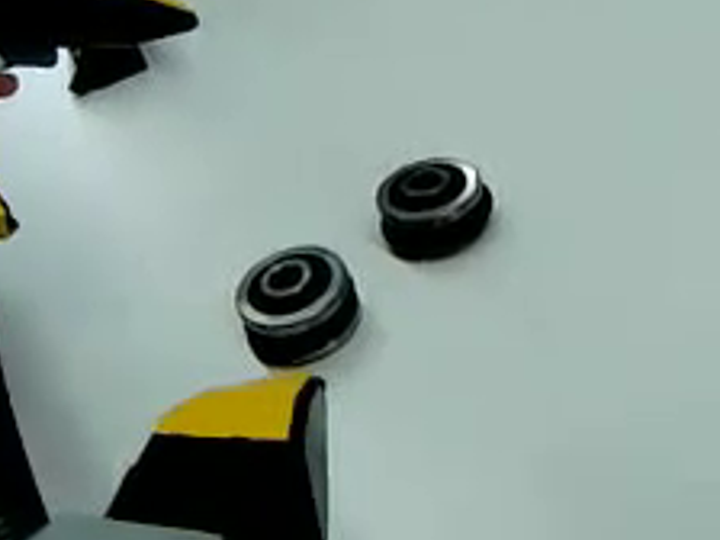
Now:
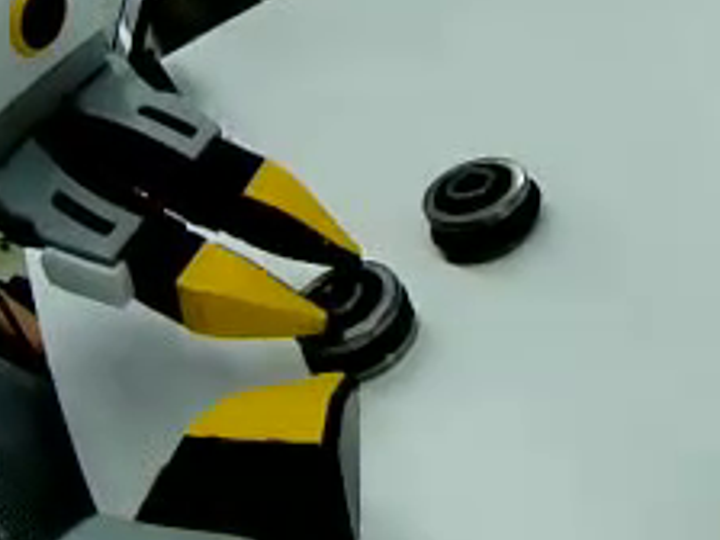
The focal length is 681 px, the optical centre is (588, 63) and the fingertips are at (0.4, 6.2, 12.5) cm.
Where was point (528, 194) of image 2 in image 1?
[481, 198]
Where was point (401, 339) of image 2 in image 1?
[344, 327]
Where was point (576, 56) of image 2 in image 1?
[539, 65]
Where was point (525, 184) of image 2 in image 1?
[478, 189]
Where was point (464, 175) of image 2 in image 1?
[419, 173]
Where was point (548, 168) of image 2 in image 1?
[501, 173]
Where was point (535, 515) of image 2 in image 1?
[475, 515]
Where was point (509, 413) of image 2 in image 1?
[451, 411]
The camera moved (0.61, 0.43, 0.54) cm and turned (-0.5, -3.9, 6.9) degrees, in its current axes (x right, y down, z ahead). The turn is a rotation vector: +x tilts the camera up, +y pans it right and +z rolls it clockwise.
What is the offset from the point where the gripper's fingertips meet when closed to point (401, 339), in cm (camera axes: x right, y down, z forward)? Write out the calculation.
Same point in image 1: (344, 327)
Lens distortion: too large to triangulate
Depth ≈ 20.0 cm
Right of the camera ≈ -6.0 cm
Down from the camera ≈ 8.9 cm
Offset = (right, down, depth) − fingertips = (-6.0, 8.9, 20.0) − (0.4, 6.2, 12.5) = (-6.4, 2.7, 7.5) cm
Would the fingertips close on that exact spot? no
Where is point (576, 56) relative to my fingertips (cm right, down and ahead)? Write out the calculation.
Same point in image 1: (539, 65)
Lens distortion: too large to triangulate
Depth ≈ 38.3 cm
Right of the camera = (x − centre x) × depth ÷ focal length = (576 − 588) × 38.3 ÷ 681 = -0.7 cm
Down from the camera = (y − centre y) × depth ÷ focal length = (56 − 63) × 38.3 ÷ 681 = -0.4 cm
Offset = (right, down, depth) − fingertips = (-0.7, -0.4, 38.3) − (0.4, 6.2, 12.5) = (-1.1, -6.6, 25.8) cm
Would the fingertips close on that exact spot? no
